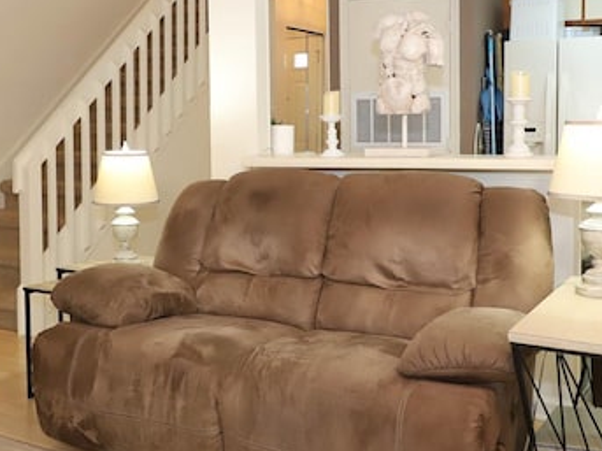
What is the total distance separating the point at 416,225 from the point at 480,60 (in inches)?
120

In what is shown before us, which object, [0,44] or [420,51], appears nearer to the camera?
[420,51]

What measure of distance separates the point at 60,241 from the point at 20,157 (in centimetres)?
56

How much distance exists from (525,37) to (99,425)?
396 centimetres

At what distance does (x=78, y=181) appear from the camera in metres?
5.62

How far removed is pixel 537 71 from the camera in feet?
17.3

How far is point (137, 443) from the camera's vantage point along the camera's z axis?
2763 millimetres

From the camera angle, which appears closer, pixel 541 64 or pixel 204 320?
pixel 204 320

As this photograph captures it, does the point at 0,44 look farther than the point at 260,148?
Yes

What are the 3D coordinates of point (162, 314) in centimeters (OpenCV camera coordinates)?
(-54, 35, 308)

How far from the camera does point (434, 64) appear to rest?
3.61 metres

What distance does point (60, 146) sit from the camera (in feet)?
20.1

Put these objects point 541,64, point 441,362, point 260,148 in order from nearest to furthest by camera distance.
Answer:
point 441,362
point 260,148
point 541,64

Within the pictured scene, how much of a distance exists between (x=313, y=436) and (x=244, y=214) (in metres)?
1.19

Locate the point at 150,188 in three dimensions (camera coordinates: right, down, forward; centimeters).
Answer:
(-69, -17, 358)

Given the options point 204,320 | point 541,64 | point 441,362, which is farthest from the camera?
point 541,64

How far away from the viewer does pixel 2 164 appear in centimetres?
572

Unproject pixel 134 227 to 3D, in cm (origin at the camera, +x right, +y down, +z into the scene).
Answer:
(-78, 1, 365)

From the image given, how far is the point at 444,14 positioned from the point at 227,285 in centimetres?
320

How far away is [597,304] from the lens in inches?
99.1

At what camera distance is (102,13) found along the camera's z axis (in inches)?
251

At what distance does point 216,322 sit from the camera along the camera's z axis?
120 inches

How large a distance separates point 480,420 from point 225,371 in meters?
0.84
